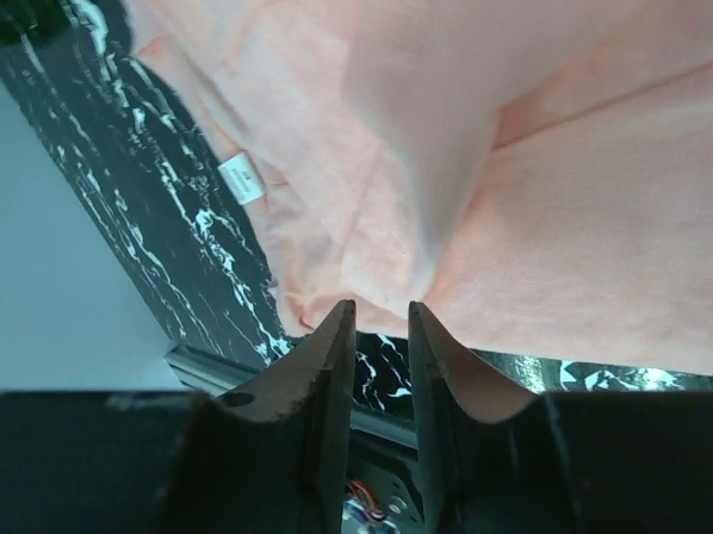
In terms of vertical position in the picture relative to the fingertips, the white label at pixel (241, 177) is further up.
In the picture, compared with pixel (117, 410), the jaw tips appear higher.
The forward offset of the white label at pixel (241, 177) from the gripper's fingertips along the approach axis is 11.8 cm.
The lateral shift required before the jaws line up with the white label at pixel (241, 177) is 7.8 cm left.
